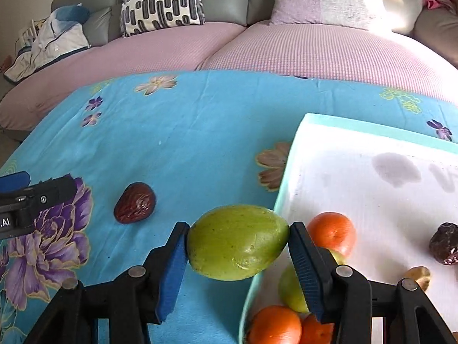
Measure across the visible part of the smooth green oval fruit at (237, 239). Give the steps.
Physical size ≈ 3.7 cm
Edges: (237, 204), (237, 280)
Apparent size = 280 − 204 = 76 px
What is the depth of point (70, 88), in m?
0.61
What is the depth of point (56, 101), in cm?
63.4
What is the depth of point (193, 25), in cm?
75.5
